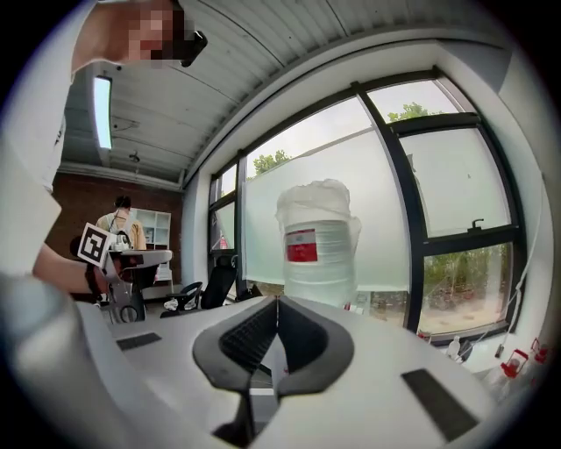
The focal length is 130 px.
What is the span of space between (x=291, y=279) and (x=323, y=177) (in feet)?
2.917

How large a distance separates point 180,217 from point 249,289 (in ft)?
8.217

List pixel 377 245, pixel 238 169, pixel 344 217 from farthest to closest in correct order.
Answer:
pixel 238 169, pixel 377 245, pixel 344 217

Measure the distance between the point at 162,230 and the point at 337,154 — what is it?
311.1 cm

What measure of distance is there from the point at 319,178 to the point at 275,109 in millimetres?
945

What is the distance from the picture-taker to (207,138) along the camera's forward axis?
171.9 centimetres

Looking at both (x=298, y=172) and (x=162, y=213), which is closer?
(x=298, y=172)

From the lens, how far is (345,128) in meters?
0.927

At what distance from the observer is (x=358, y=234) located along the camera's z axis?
0.394 meters

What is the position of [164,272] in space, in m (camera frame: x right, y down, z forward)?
(-2.070, 0.815, 1.791)

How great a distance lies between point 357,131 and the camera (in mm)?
856

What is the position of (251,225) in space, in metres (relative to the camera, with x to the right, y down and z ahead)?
(-0.368, -0.002, 1.540)

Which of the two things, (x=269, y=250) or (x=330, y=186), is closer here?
(x=330, y=186)

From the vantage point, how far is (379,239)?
2.440ft

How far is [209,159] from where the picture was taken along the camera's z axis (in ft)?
6.014

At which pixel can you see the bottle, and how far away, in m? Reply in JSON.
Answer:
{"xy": [318, 242], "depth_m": 0.368}

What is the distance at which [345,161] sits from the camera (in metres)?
0.915

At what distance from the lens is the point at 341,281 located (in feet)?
1.148
